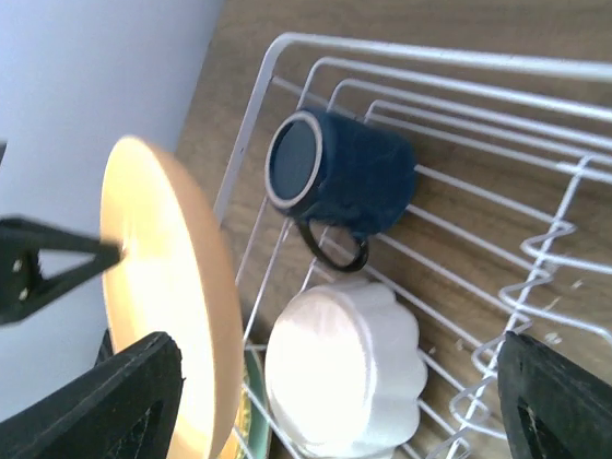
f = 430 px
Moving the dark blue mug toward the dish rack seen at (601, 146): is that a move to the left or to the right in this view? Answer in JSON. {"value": "right"}
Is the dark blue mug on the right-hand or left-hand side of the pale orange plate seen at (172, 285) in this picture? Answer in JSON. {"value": "right"}
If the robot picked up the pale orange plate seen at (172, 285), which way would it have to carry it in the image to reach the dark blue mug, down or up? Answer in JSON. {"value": "up"}
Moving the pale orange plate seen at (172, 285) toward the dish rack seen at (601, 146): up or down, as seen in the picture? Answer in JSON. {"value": "up"}
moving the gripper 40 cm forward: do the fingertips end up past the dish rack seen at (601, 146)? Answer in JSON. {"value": true}
